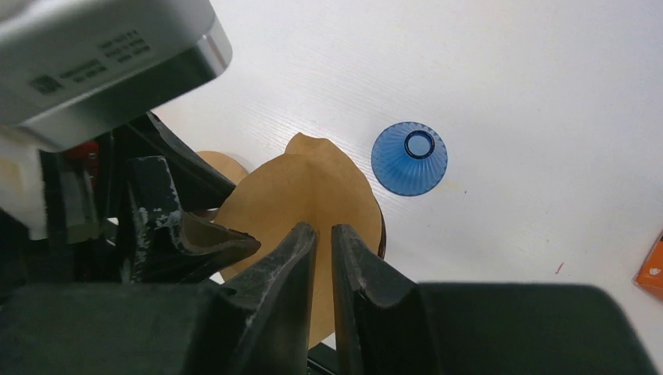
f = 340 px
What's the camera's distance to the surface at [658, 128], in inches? 15.8
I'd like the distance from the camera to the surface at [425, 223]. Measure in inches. 16.4
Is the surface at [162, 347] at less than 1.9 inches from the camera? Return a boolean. True
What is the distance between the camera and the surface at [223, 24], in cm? 47.1
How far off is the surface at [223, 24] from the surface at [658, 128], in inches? 22.5
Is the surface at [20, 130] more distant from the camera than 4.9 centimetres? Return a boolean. True
